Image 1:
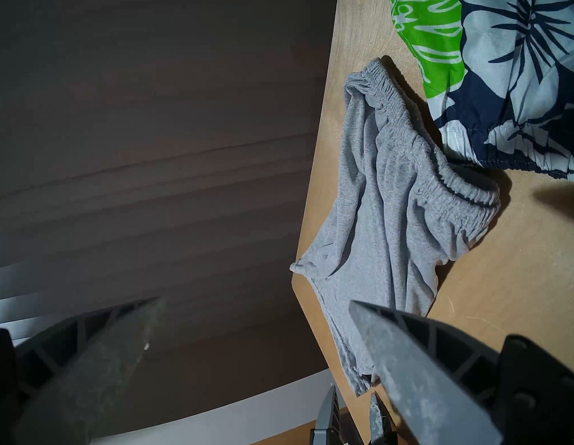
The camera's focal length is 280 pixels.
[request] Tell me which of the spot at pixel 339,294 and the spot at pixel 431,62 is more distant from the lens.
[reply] The spot at pixel 339,294
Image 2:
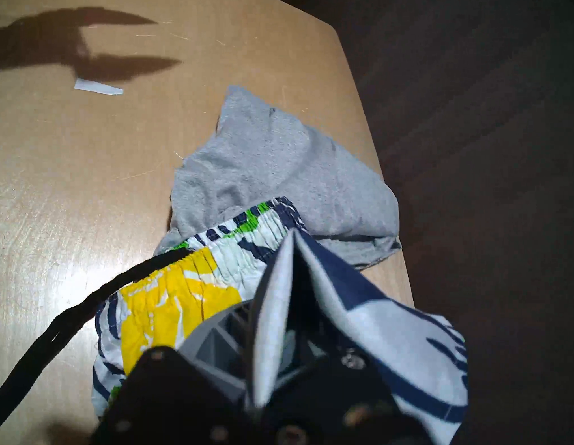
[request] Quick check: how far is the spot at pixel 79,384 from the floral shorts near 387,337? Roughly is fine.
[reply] Around 18 centimetres
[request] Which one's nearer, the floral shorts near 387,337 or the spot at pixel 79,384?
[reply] The floral shorts near 387,337
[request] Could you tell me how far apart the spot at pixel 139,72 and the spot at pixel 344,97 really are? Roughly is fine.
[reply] Around 31 centimetres
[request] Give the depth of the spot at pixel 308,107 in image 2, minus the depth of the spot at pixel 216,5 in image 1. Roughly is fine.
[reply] -27 centimetres
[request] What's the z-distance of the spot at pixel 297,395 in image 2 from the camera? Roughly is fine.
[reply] Around 6 centimetres
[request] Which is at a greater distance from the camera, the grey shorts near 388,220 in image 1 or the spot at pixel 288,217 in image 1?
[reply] The spot at pixel 288,217 in image 1
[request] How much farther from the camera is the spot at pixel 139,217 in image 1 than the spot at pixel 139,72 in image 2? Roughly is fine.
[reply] 76 centimetres
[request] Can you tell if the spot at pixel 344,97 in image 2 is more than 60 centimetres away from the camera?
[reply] No
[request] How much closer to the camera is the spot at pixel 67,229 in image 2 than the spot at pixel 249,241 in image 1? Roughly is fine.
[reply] 119 centimetres
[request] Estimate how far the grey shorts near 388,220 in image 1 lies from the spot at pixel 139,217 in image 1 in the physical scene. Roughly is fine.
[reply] Around 102 centimetres
